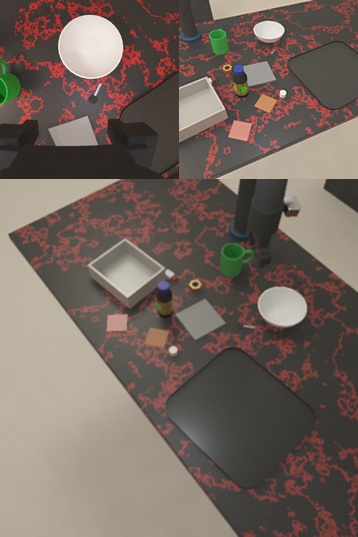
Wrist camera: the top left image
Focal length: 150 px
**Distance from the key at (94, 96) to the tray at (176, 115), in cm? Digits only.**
24.9

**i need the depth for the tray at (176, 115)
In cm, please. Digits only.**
39.6

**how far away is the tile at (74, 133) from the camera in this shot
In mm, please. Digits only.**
377

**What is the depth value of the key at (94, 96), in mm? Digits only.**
370

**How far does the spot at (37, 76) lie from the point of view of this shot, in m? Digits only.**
0.357

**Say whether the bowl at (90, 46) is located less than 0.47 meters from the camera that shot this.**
yes

